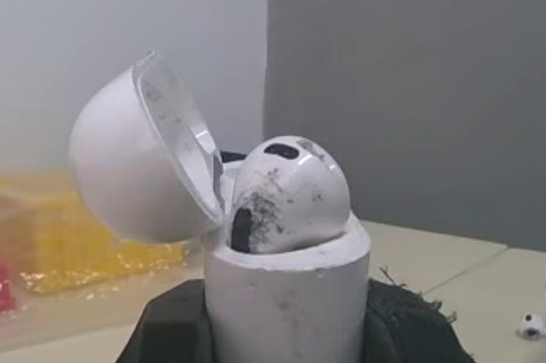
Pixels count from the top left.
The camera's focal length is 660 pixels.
the lid camera range: 7.1 cm
the lid grasp width: 1.7 cm
